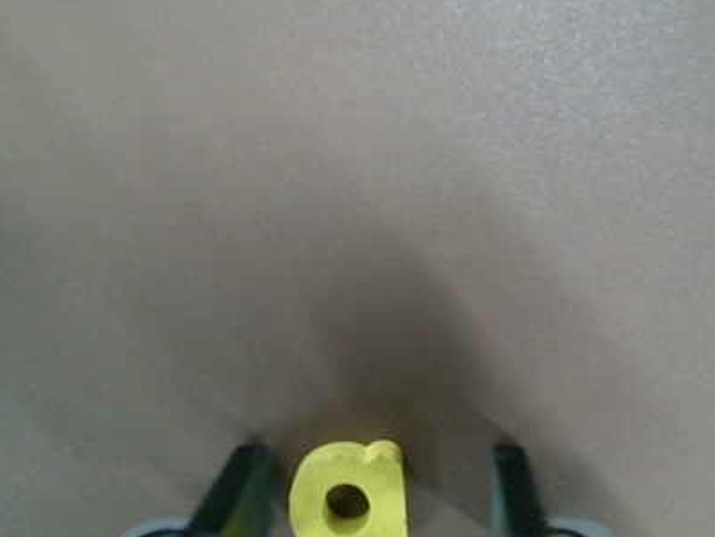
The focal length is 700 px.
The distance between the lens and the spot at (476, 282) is 147 mm.
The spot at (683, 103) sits 136 mm from the camera.
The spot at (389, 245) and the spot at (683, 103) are 68 mm apart.
